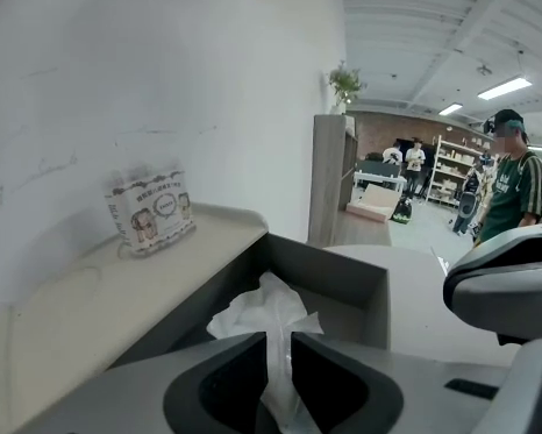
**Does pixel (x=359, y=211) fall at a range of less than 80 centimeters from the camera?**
No

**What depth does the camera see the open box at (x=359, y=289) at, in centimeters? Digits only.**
14

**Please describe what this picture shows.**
A black gripper is positioned at a crumpled white tissue in a grey open container, with a printed packet on a pale ledge to the left and people and shelves in the room behind.

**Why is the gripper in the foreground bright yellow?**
The gripper in the foreground is black, not bright yellow.

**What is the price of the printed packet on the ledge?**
The price of the packet cannot be determined from the photo.

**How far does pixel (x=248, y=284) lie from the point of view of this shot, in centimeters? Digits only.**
18

